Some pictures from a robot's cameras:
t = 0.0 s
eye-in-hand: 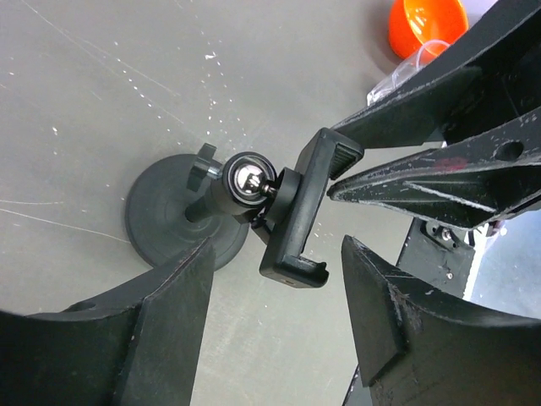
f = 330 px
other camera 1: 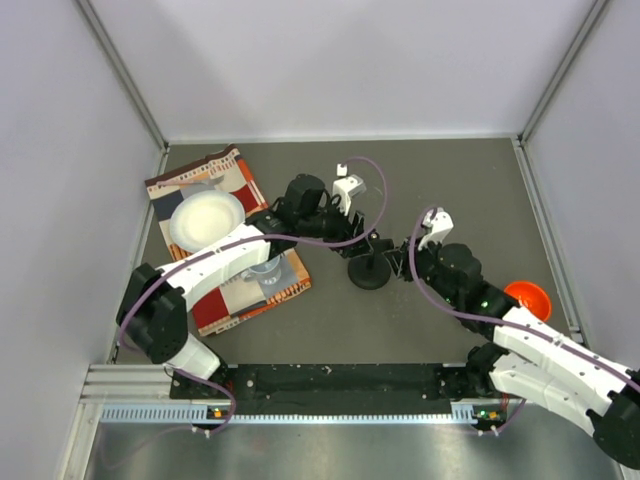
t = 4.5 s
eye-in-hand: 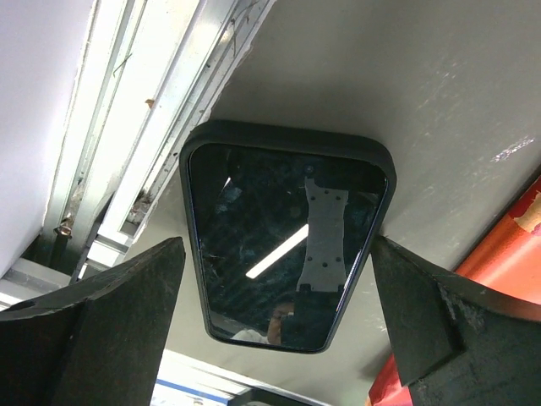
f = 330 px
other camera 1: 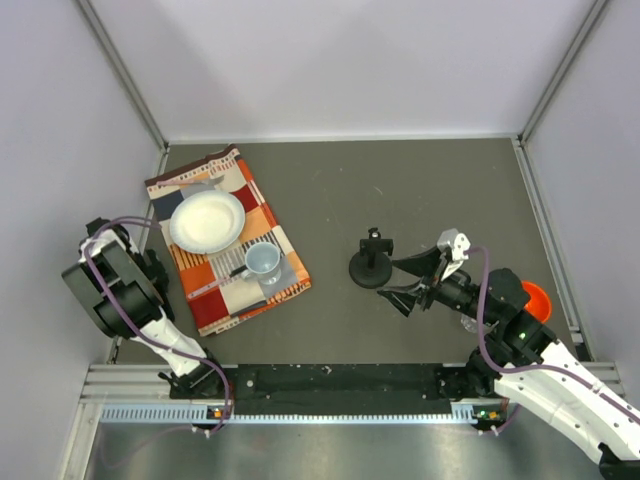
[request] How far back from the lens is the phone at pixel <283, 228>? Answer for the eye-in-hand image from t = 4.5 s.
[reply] Around 13.3 cm.
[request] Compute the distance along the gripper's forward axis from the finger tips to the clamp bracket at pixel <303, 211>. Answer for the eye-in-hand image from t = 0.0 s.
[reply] Around 0.5 cm.
